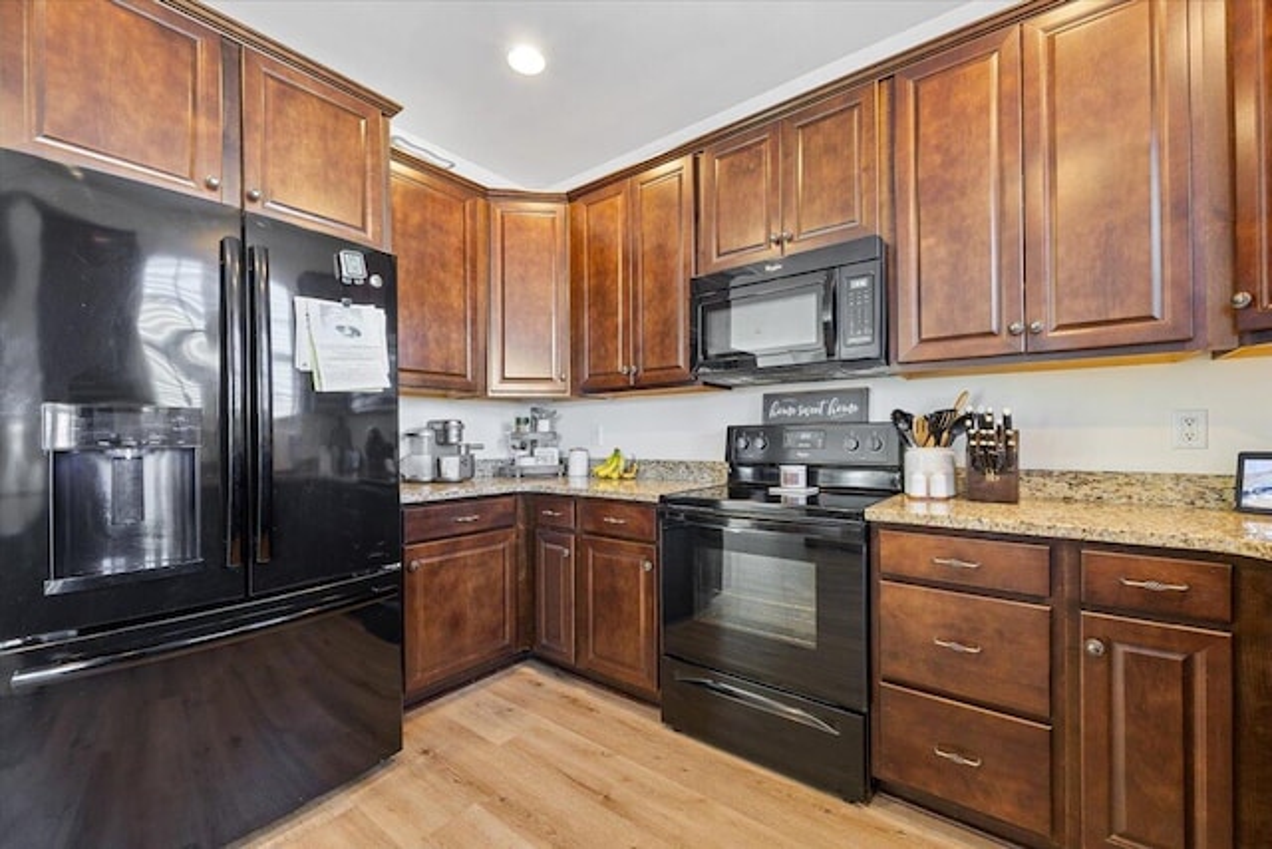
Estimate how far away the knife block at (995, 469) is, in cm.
178.8
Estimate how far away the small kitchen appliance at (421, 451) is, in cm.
268.8
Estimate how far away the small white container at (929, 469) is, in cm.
191.1
